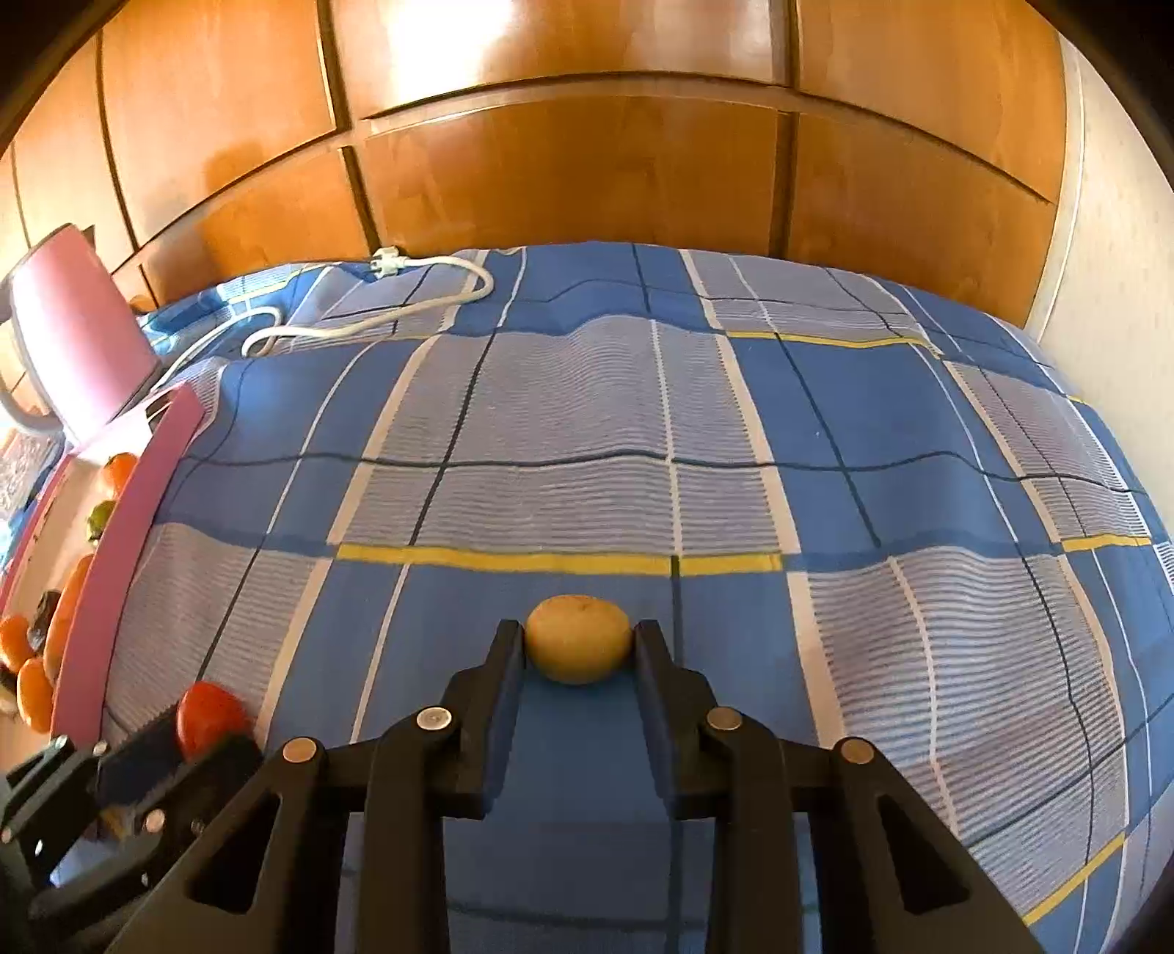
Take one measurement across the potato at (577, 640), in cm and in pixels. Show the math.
Actual span: about 2.3 cm
Edges: (575, 684), (580, 595)
Apparent span = sqrt((580 - 575)^2 + (684 - 595)^2) = 89 px
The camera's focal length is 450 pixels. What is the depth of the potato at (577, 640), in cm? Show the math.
Depth = focal length * actual span / apparent span = 450 * 2.3 / 89 = 11.6 cm
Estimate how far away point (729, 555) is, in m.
0.141
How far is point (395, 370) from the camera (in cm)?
22.1
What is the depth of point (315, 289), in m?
0.320
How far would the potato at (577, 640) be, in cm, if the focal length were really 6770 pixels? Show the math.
Depth = focal length * actual span / apparent span = 6770 * 2.3 / 89 = 175.0 cm
